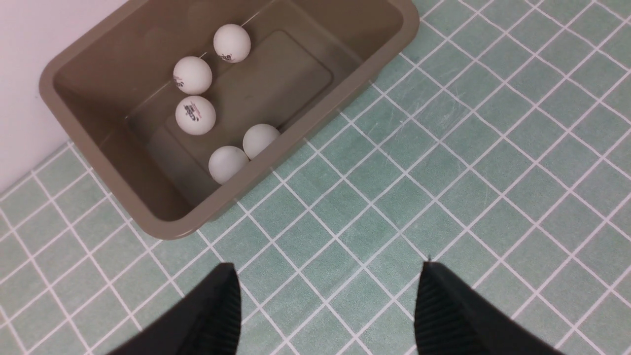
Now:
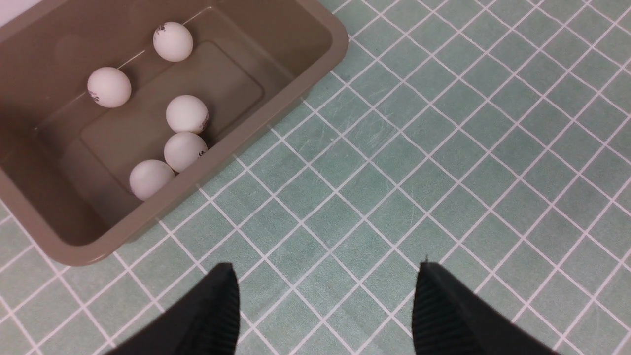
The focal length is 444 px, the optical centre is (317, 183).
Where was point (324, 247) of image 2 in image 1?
[394, 227]
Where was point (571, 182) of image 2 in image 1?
out of view
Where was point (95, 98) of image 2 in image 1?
[180, 84]
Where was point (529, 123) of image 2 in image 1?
[614, 100]
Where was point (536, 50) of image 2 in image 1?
[622, 22]
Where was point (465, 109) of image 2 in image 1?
[542, 87]
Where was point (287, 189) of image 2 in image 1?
[356, 171]
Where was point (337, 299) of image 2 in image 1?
[408, 279]
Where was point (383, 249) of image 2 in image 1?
[455, 231]
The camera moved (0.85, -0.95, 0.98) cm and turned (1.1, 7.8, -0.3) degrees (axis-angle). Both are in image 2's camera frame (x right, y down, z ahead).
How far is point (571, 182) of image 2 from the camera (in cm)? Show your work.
Match in image 1: out of view, so can't triangulate
Depth ~ 45.2 cm
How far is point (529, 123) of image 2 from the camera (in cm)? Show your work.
Match in image 1: (614, 100)
Lens distortion: small
Corrected for the turn = (614, 100) rotated by (-1.1, -7.8, 0.3) degrees = (533, 116)
Shift in y = 116 - 123 = -7 px, too small to triangulate
Depth ~ 47.6 cm
